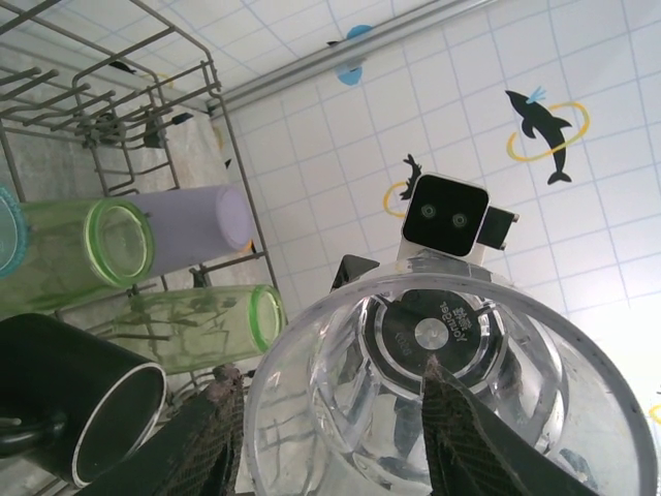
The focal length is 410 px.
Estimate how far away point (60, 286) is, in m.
0.265
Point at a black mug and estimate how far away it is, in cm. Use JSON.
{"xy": [81, 398], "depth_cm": 22.6}
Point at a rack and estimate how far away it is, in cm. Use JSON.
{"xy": [90, 103], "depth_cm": 41.7}
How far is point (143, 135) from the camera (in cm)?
46.4
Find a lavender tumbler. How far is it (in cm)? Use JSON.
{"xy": [200, 224], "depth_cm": 34.2}
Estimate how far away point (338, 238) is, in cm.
80.5
